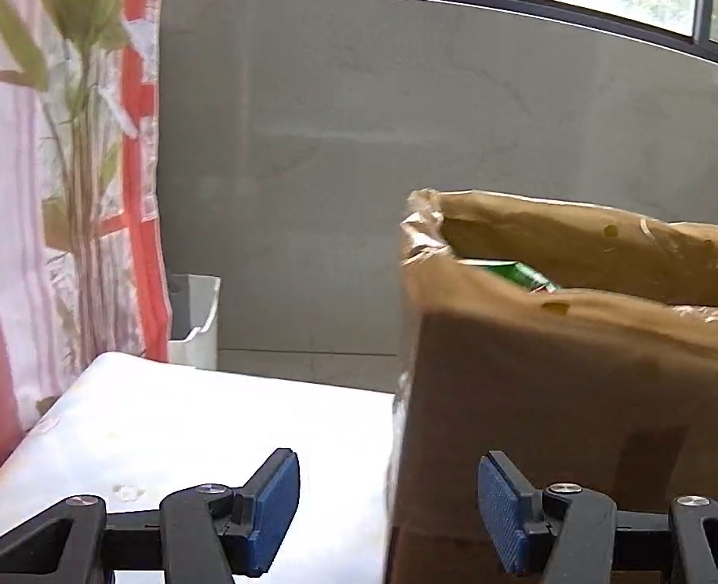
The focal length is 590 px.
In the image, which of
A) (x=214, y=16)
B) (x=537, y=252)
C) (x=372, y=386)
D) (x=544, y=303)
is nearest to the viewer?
(x=544, y=303)

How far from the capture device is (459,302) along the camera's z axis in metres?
0.217

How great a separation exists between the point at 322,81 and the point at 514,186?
0.569 meters

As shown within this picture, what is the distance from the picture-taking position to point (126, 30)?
61.3cm

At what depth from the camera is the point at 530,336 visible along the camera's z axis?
21.4 centimetres

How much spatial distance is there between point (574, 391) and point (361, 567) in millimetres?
210

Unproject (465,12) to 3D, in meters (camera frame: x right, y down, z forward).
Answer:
(0.257, -0.699, 1.327)

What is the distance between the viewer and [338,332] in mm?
1644

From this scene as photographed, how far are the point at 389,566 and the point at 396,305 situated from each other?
135.5 cm

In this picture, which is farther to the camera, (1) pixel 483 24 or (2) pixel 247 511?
(1) pixel 483 24

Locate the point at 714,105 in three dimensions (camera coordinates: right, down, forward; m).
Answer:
(1.041, -0.570, 1.445)

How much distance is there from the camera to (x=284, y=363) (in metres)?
1.633

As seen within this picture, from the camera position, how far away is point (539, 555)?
0.094 metres

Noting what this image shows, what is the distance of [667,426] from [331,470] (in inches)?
11.16

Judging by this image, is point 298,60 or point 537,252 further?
point 298,60

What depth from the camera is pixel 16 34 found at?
0.406 m

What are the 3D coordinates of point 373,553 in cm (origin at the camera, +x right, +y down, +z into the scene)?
(0.8, 17.3, 36.3)

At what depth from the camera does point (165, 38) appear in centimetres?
130.5

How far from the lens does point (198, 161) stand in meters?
1.427

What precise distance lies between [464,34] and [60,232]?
3.733ft

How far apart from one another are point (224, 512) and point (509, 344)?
14.5 centimetres

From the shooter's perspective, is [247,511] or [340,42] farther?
[340,42]

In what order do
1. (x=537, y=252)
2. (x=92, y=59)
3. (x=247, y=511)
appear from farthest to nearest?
(x=92, y=59) → (x=537, y=252) → (x=247, y=511)
